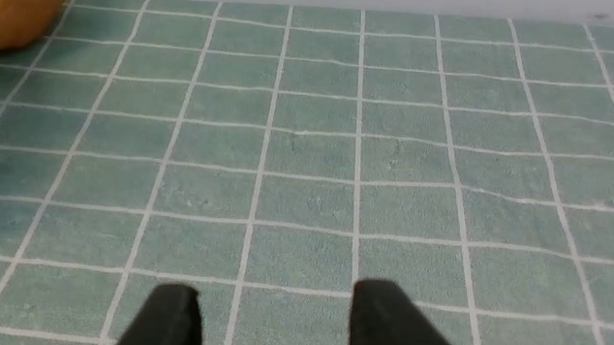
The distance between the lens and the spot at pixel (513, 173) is 41cm.
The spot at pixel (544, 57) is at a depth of 51cm.
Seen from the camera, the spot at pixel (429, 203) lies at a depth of 39cm.
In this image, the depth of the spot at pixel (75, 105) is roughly 44cm.
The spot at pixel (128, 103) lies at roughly 44cm from the camera.
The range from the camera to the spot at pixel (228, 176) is 40cm.
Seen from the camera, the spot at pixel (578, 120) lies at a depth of 46cm.
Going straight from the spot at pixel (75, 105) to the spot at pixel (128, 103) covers 3cm.
